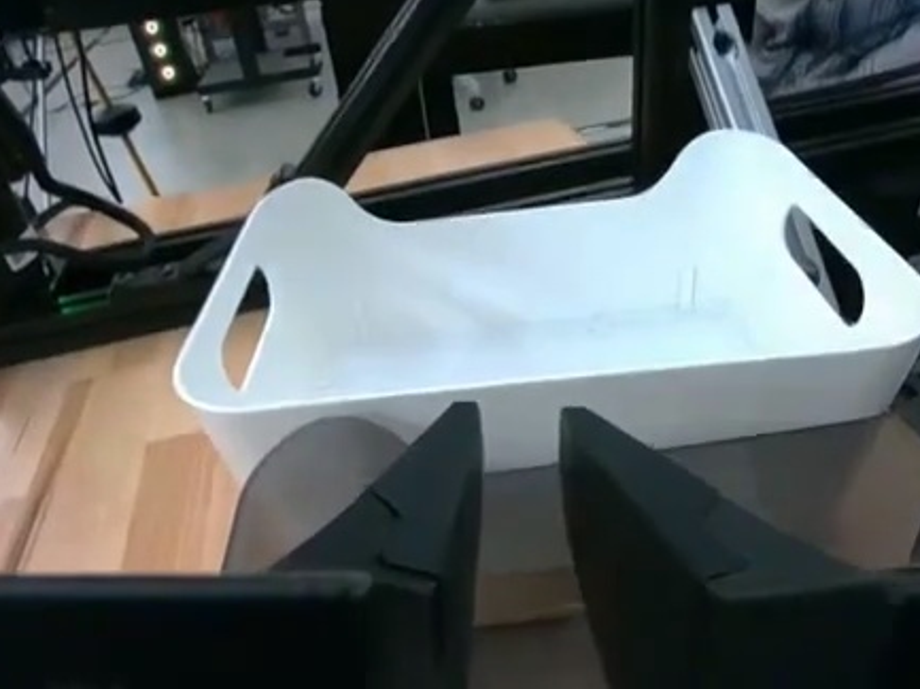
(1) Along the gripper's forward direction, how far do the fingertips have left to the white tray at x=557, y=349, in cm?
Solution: Roughly 17.1 cm
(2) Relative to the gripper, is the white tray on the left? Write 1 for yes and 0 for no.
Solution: 0
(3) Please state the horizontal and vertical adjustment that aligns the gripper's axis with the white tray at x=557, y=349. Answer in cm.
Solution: Right 3.2 cm / down 5.8 cm
